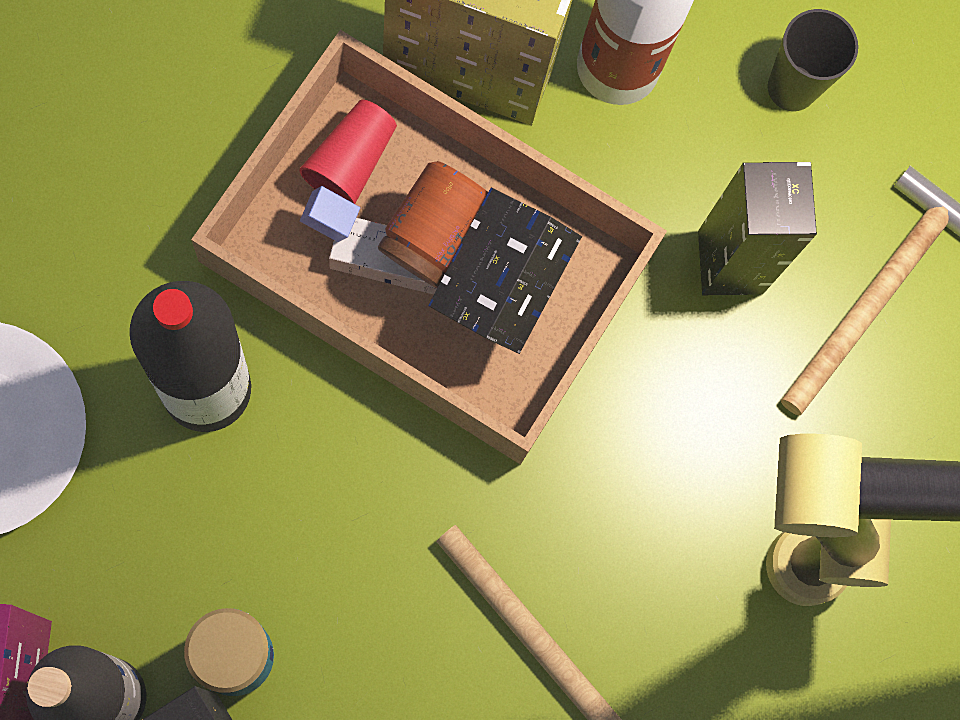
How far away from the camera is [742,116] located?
1745 millimetres

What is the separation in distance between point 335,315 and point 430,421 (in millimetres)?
142

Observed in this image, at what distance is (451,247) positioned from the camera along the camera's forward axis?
5.158ft

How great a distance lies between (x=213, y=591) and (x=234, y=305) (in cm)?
28.3

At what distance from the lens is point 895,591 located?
1643 mm

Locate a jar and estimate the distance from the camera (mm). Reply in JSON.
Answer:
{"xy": [432, 222], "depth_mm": 1564}

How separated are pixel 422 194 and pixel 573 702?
1.645 ft

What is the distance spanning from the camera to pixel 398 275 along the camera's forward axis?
163.8 centimetres

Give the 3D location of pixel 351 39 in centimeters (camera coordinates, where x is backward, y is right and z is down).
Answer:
(-165.3, -12.7, -31.7)

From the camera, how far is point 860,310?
168.1cm

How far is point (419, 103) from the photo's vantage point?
1.681 m

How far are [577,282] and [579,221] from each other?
0.065 metres

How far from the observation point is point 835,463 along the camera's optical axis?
1183 mm

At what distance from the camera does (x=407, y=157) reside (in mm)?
1706

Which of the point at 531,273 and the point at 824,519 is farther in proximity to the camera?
the point at 531,273

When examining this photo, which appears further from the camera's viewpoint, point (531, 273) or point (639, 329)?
point (639, 329)

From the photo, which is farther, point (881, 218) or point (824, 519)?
point (881, 218)

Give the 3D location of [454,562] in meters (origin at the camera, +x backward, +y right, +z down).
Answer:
(-1.604, -0.024, 0.195)
